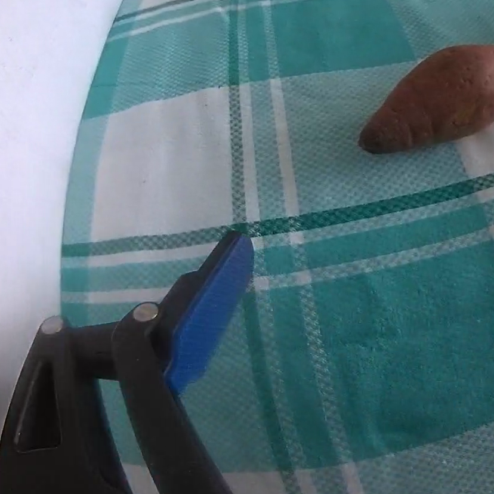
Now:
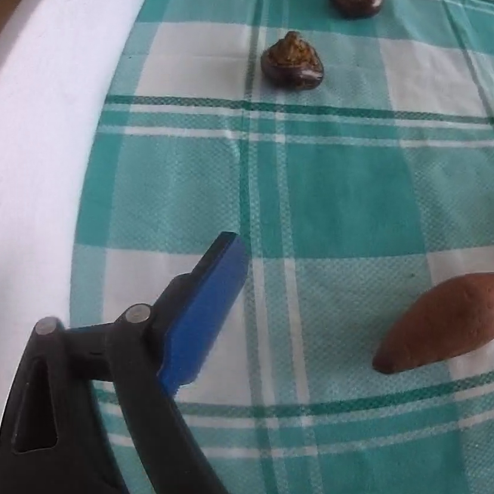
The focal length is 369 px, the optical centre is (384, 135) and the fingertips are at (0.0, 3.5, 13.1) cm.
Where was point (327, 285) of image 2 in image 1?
[315, 95]
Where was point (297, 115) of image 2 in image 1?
out of view
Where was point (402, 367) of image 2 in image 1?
[394, 144]
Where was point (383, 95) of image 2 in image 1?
out of view
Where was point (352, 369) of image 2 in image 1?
[347, 171]
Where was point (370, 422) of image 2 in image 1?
[374, 233]
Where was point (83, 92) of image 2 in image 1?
[91, 2]
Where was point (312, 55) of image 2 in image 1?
out of view
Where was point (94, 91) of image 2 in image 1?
[103, 9]
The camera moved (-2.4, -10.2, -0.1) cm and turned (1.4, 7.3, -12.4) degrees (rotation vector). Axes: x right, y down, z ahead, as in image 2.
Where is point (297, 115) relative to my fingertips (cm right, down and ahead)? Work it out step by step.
Match in image 1: out of view, so can't triangulate
Estimated depth ≈ 22.9 cm
Right of the camera = (x - centre x) * depth / focal length = (297 - 384) * 22.9 / 369 = -5.4 cm
Down from the camera = (y - centre y) * depth / focal length = (115 - 135) * 22.9 / 369 = -1.2 cm
Offset = (right, down, depth) - fingertips = (-5.4, -1.2, 22.9) - (0.0, 3.5, 13.1) = (-5.4, -4.7, 9.8) cm
Between the fingers? no
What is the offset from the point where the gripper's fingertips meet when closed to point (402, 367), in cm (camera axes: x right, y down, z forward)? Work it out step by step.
Match in image 1: (394, 144)
Lens distortion: too large to triangulate
Estimated depth ≈ 14.4 cm
Right of the camera ≈ 0.8 cm
Down from the camera ≈ 10.6 cm
Offset = (right, down, depth) - fingertips = (0.8, 10.6, 14.4) - (0.0, 3.5, 13.1) = (0.8, 7.1, 1.3) cm
Between the fingers? no
